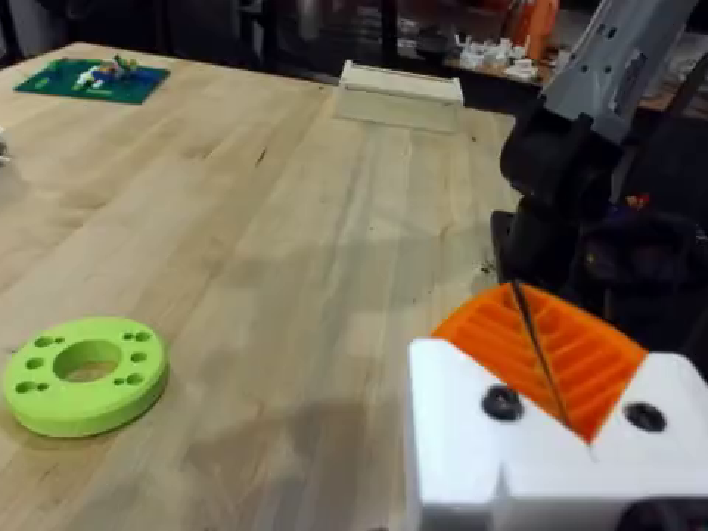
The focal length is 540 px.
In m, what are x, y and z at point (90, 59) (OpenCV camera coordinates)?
(-0.423, -0.331, 0.895)

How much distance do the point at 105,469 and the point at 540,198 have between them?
355mm

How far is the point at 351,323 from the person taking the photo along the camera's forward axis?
42.5 centimetres

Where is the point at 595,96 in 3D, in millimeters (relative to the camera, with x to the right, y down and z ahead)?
(180, -126, 393)

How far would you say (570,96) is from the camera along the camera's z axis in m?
0.403

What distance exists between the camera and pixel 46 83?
2.570 ft

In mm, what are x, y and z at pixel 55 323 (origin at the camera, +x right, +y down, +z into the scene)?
(-210, 41, 392)

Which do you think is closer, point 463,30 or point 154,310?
point 154,310

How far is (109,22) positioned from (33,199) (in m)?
1.480

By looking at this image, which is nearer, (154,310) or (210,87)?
(154,310)

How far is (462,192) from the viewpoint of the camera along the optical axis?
0.648m

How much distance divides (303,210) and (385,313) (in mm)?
178

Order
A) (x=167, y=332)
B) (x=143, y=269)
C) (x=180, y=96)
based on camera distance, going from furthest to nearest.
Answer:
(x=180, y=96) → (x=143, y=269) → (x=167, y=332)

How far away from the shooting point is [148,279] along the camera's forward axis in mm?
444

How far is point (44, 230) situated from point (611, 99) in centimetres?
48.0

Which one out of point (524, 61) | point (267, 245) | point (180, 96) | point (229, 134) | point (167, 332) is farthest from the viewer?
point (524, 61)

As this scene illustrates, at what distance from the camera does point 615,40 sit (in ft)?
1.242

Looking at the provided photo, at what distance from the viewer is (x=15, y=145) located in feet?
2.030

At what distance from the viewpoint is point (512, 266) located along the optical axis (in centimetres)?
48.4

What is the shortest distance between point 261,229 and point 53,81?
1.587 ft

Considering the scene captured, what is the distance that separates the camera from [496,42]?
173.1 cm

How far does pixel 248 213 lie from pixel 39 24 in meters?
2.371

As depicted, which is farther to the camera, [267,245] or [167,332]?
[267,245]
